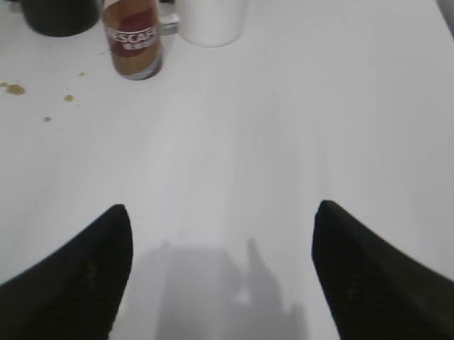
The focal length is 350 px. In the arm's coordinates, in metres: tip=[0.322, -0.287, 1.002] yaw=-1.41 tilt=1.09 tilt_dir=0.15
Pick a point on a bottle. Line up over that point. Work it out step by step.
Bottle: at (131, 20)
Going straight down, the gripper lands at: (217, 330)
Error right in the picture ≈ -0.082 m
Error up in the picture ≈ 0.253 m
Picture right, in the arm's axes = (cos(yaw), sin(yaw)) = (cos(-1.41), sin(-1.41)) = (0.160, -0.987)
Picture up, in the arm's axes = (-sin(yaw), cos(yaw)) = (0.987, 0.160)
Move = error right * picture right + error up * picture up = -0.082 * (0.160, -0.987) + 0.253 * (0.987, 0.160) = (0.237, 0.121) m
Goal = tip + move = (0.322, -0.287) + (0.237, 0.121) = (0.559, -0.166) m
Length of the move = sqrt(0.237^2 + 0.121^2) = 0.266 m
Lined up before the move (within 0.02 m)? 0.266 >= 0.02, so no
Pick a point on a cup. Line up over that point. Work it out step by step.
Cup: at (210, 23)
Going straight down, the gripper lands at: (217, 330)
Error right in the picture ≈ -0.009 m
Error up in the picture ≈ 0.309 m
Picture right, in the arm's axes = (cos(yaw), sin(yaw)) = (cos(-1.41), sin(-1.41)) = (0.160, -0.987)
Picture up, in the arm's axes = (-sin(yaw), cos(yaw)) = (0.987, 0.160)
Move = error right * picture right + error up * picture up = -0.009 * (0.160, -0.987) + 0.309 * (0.987, 0.160) = (0.304, 0.058) m
Goal = tip + move = (0.322, -0.287) + (0.304, 0.058) = (0.626, -0.229) m
Length of the move = sqrt(0.304^2 + 0.058^2) = 0.309 m
Lined up before the move (within 0.02 m)? 0.309 >= 0.02, so no
